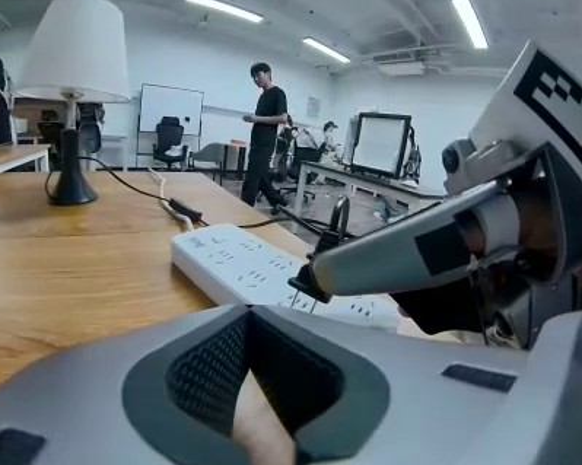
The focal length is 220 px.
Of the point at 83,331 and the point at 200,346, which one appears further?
the point at 83,331

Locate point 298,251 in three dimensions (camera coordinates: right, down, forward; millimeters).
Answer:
(10, 27, 317)

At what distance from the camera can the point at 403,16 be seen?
7.787 ft

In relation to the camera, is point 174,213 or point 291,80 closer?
point 174,213

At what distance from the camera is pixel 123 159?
117.74 inches

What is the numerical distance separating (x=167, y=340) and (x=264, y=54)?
5360mm

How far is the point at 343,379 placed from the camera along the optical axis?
5.9 centimetres

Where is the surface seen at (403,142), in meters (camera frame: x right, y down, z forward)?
(0.787, -0.590, 1.380)

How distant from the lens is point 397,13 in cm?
230.8

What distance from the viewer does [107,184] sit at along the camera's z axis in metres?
0.404

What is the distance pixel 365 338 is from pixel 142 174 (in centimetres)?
69.6

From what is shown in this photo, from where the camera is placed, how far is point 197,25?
2.683 meters

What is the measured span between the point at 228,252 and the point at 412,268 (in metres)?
0.164

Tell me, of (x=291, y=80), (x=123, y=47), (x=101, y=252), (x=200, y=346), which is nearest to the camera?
(x=200, y=346)

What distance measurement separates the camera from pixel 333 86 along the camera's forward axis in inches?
200.22

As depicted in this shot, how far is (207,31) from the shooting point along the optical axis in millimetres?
2922

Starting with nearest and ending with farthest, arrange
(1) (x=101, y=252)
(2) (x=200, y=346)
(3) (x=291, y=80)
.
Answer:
(2) (x=200, y=346) < (1) (x=101, y=252) < (3) (x=291, y=80)

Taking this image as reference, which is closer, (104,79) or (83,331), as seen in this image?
(83,331)

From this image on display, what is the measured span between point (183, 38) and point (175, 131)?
1834mm

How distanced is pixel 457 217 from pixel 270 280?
5.66 inches

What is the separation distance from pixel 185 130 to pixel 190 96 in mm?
658

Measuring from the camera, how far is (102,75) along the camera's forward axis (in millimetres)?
200

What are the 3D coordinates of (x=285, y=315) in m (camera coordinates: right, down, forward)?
(-0.002, 0.038, 0.099)
